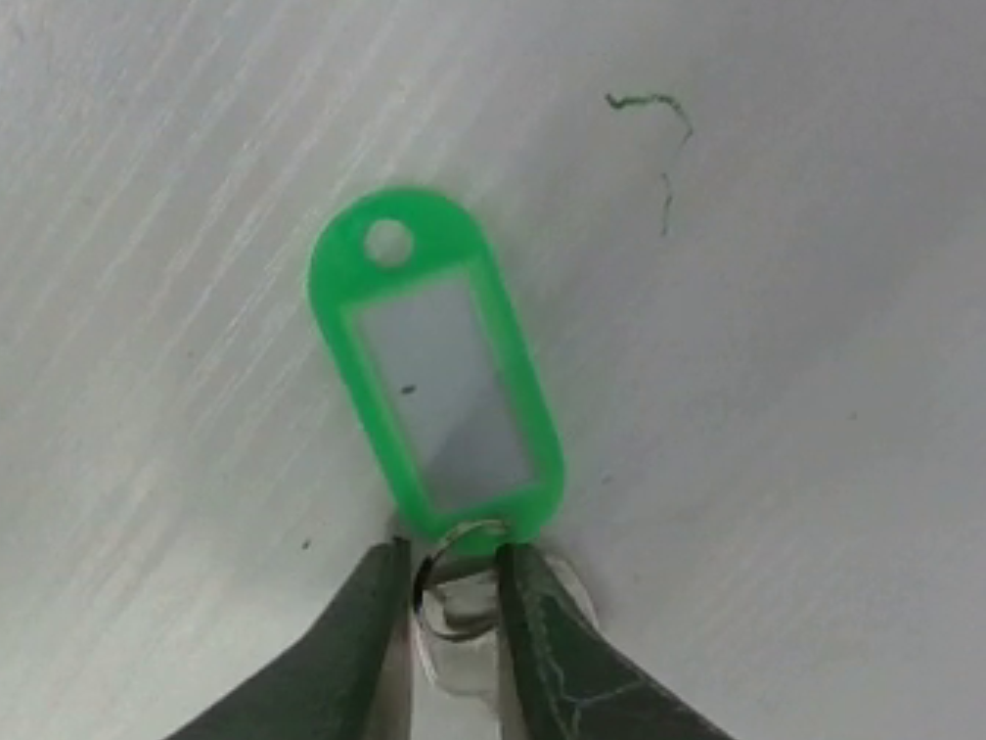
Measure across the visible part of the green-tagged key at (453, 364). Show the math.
Actual span ≈ 2.2 cm
Edge pixels: (354, 402), (525, 338)
Span in the image = √((525 − 354)² + (402 − 338)²) = 183 px
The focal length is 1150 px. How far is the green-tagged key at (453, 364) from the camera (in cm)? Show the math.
Depth = focal length × actual span ÷ span in the image = 1150 × 2.2 ÷ 183 = 13.8 cm
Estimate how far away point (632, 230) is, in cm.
13.6
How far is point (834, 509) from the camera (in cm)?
15.7
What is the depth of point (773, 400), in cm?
14.9
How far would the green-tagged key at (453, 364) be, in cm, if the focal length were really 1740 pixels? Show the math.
Depth = focal length × actual span ÷ span in the image = 1740 × 2.2 ÷ 183 = 20.9 cm
